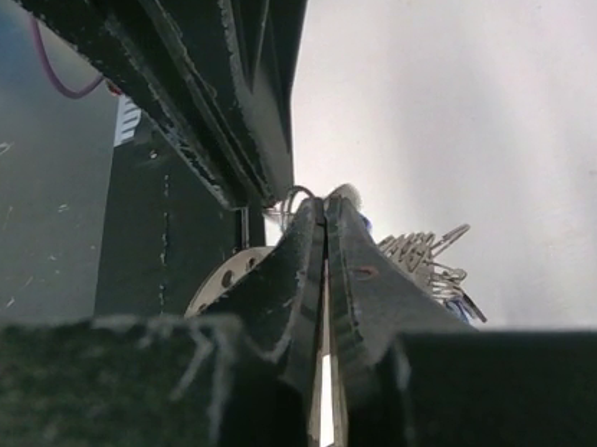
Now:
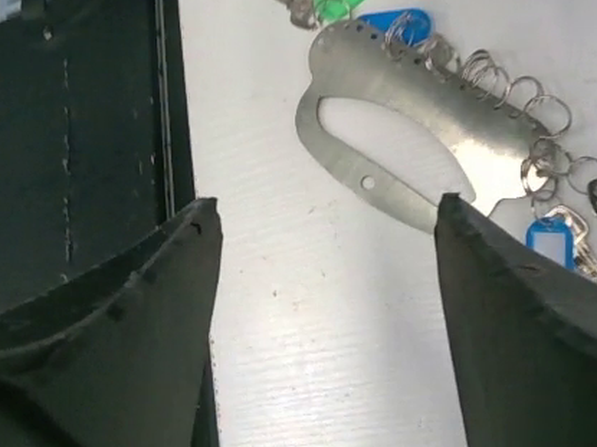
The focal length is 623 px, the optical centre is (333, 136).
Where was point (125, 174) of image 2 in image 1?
[211, 265]
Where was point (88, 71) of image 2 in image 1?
[184, 182]
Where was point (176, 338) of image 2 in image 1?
on the gripper
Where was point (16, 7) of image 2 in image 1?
[129, 135]
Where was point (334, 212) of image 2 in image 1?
hidden
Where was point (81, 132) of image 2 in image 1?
[176, 232]
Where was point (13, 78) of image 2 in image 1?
[124, 190]
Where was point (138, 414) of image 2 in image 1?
on the gripper
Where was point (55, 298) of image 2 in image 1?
on the gripper
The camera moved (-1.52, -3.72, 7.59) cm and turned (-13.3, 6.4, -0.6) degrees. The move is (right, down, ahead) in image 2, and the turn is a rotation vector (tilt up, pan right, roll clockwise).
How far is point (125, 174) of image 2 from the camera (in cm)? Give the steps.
Same point in image 1: (211, 265)
Lens distortion: small
Corrected for the turn = (211, 265) rotated by (13.3, -6.4, 0.6) degrees = (139, 118)
Parallax in y = 118 - 174 = -56 px
Pixels from centre = 118 - 136 = -18 px
Depth = (focal length · move down - pixels from centre · move ahead) / parallax = (623 · (-3.72) - (-18) · 7.59) / (-56) = (-2317.56 - (-136.62)) / (-56) = -2180.94 / (-56) = 38.9 cm
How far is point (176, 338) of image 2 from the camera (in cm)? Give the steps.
Same point in image 1: it moves with the camera, so can't triangulate
Estimated depth ≈ 10.5 cm
